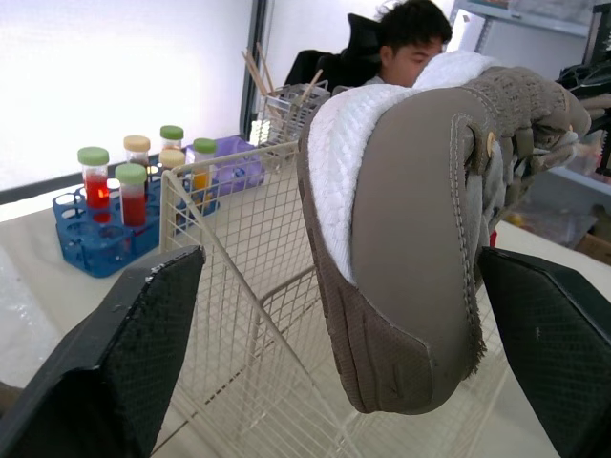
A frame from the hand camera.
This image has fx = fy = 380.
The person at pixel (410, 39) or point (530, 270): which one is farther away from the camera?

the person at pixel (410, 39)

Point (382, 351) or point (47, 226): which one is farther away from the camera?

point (47, 226)

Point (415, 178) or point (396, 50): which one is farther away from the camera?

point (396, 50)

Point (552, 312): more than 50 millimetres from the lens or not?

yes

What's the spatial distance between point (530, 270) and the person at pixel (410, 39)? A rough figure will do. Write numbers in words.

one thousand one hundred seventy-four millimetres

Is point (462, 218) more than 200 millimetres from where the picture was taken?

no

